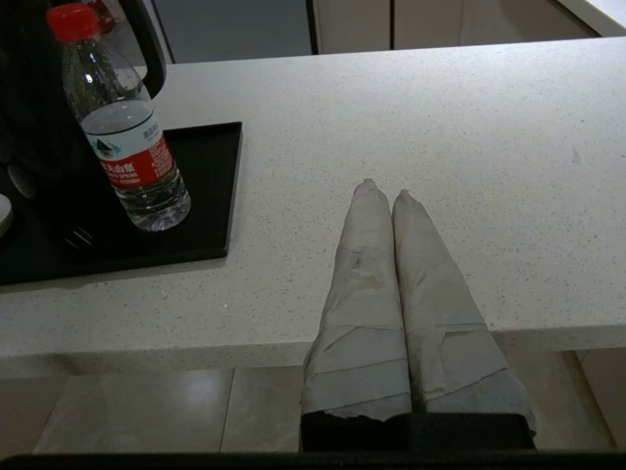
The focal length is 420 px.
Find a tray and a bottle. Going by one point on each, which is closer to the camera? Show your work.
Tray: at (26, 258), depth ≈ 42.3 cm
Bottle: at (107, 93), depth ≈ 35.5 cm
Compare the depths: 35.5 < 42.3
Closer: bottle
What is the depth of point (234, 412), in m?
1.172
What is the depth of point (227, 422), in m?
1.155
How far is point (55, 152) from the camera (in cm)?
40.9
